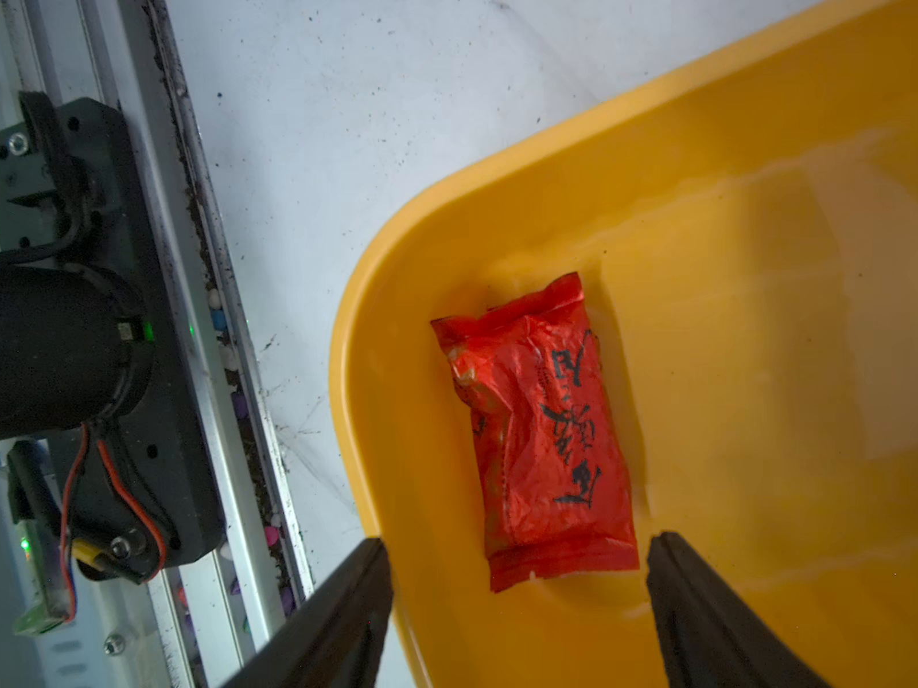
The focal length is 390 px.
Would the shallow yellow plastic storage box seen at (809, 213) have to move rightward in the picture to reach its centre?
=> no
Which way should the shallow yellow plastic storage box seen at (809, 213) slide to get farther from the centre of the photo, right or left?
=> right
